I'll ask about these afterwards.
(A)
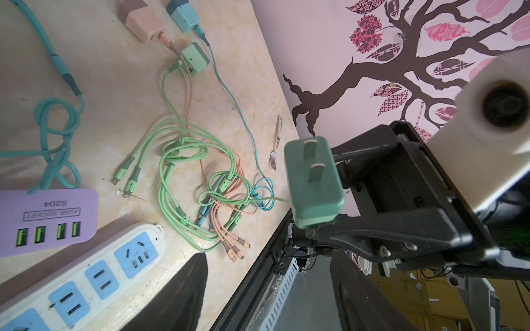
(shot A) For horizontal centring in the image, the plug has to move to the right.
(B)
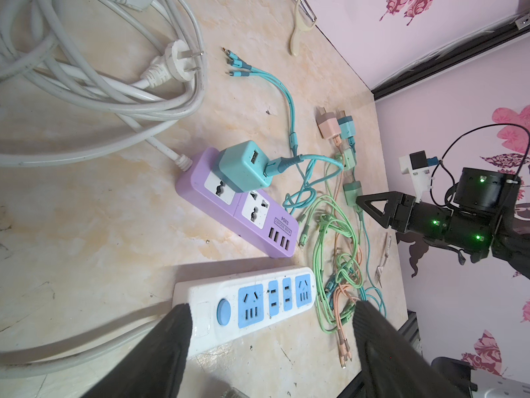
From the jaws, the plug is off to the left as seen in the photo.
